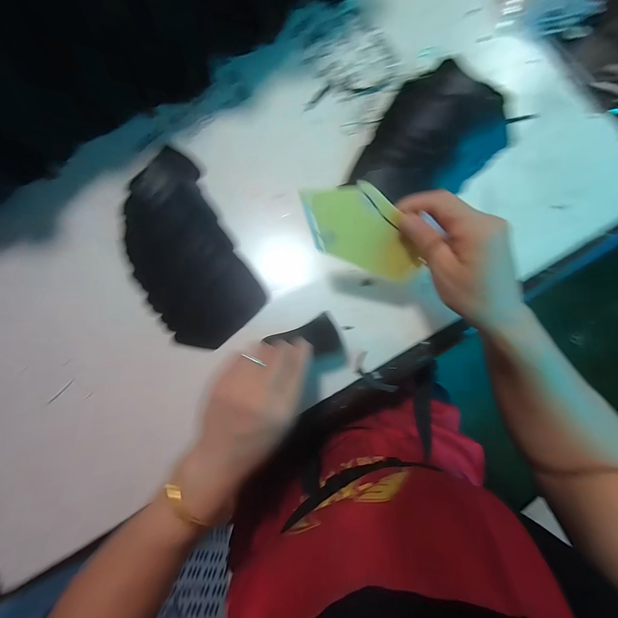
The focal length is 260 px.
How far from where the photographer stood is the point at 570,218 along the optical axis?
12.65 inches

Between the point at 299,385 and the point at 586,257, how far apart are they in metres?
0.39

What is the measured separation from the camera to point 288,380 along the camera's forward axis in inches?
9.25

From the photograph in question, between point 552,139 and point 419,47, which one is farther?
point 419,47

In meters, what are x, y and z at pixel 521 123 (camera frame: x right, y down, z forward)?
(0.273, -0.238, 0.337)

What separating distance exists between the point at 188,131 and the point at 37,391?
0.39m

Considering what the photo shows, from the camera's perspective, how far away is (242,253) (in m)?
0.35

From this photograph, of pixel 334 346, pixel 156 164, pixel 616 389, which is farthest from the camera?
pixel 616 389

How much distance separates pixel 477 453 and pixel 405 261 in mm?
335

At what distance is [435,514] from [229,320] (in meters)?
0.27

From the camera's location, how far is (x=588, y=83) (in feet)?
1.13

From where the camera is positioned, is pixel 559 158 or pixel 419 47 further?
pixel 419 47

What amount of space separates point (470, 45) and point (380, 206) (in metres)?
0.35

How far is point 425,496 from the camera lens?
0.654 feet

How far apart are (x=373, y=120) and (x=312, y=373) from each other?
0.34 metres

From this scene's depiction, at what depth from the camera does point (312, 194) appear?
0.23 m

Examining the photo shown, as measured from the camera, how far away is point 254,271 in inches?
13.54

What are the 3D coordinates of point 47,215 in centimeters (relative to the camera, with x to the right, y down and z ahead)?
(-35.8, -12.7, 35.8)

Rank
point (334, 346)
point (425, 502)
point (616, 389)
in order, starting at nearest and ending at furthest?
point (425, 502), point (334, 346), point (616, 389)

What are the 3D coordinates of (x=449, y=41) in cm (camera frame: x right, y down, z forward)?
(19.7, -37.3, 36.6)

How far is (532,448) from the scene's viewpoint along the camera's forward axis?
263 mm

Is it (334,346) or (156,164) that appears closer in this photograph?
(334,346)

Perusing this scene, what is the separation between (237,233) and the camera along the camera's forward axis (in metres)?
0.35
